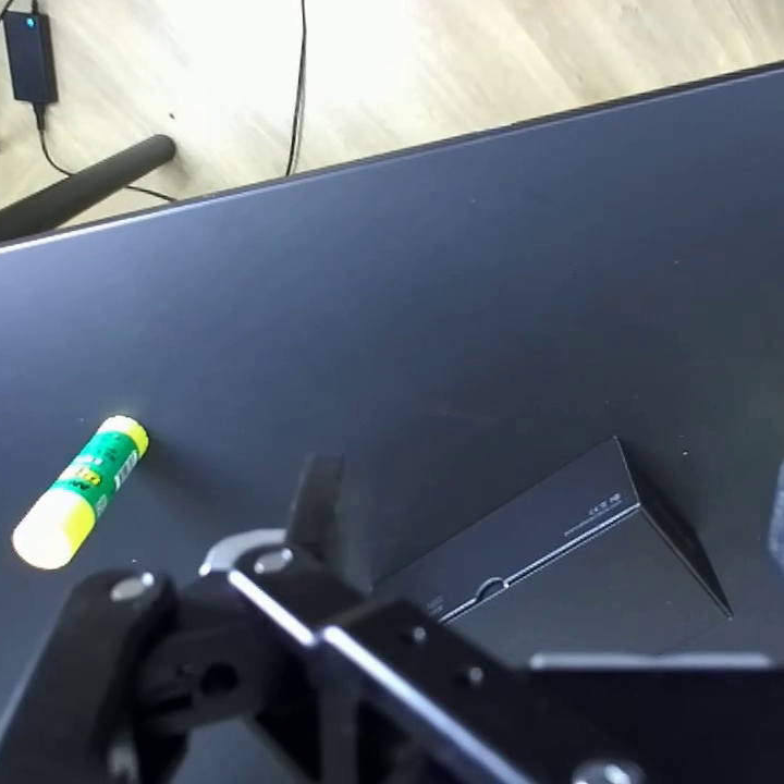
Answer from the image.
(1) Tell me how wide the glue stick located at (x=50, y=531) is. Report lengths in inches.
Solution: 1.2 inches
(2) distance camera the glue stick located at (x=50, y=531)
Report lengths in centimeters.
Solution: 40.7 centimeters
